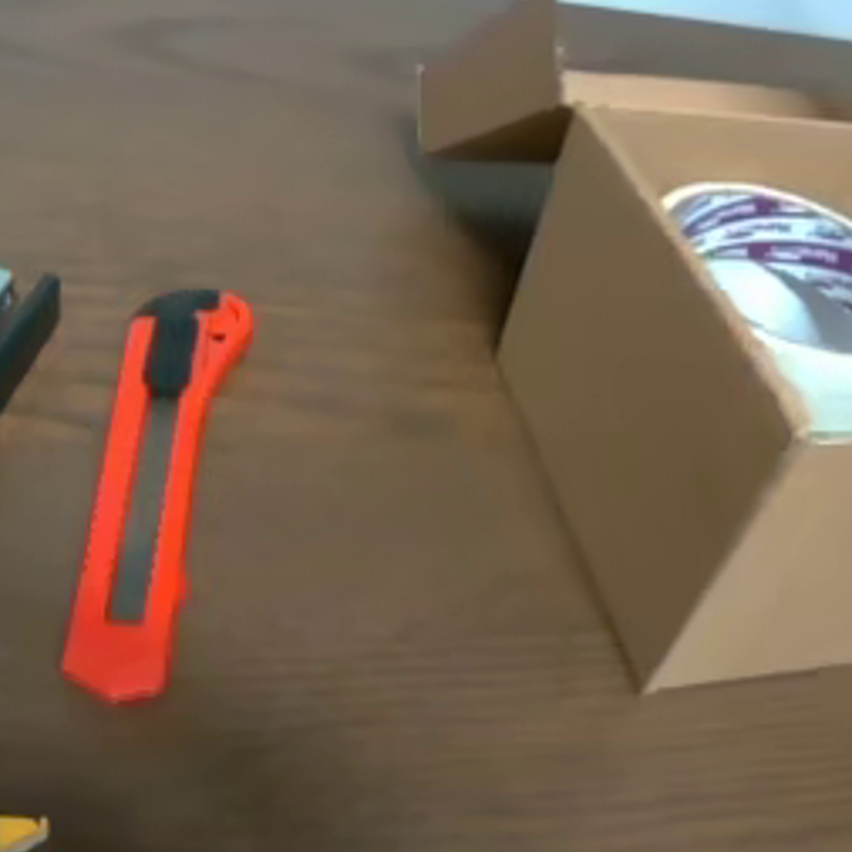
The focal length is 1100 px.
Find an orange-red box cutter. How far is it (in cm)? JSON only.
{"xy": [190, 335], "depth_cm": 33.9}
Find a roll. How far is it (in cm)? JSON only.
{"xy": [833, 301], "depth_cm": 33.4}
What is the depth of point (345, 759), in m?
0.25
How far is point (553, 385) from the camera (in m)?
0.33
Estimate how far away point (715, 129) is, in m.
0.35
